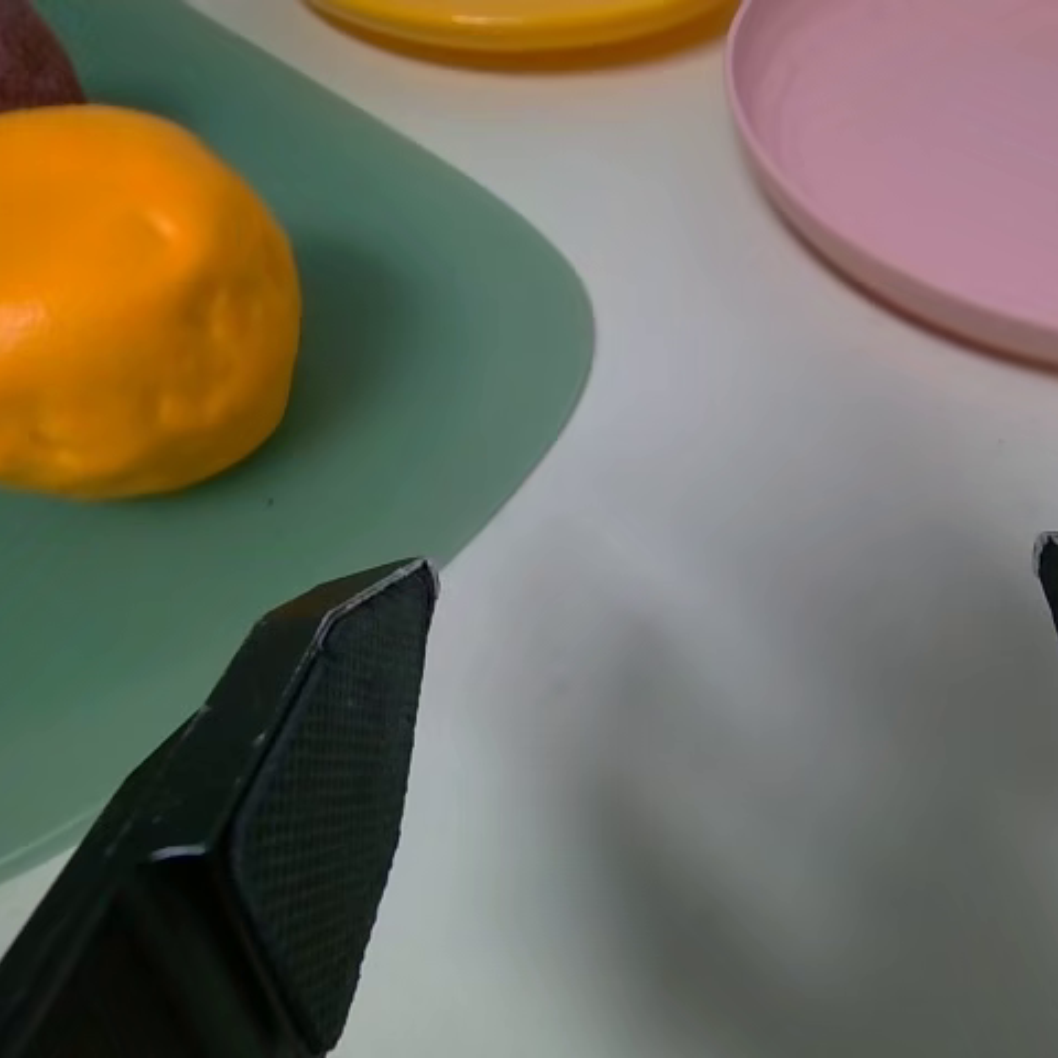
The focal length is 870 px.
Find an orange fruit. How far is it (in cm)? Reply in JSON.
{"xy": [111, 300], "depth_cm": 13.3}
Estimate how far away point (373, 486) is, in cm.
18.1
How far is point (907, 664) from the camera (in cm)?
16.2
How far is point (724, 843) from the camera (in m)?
0.14
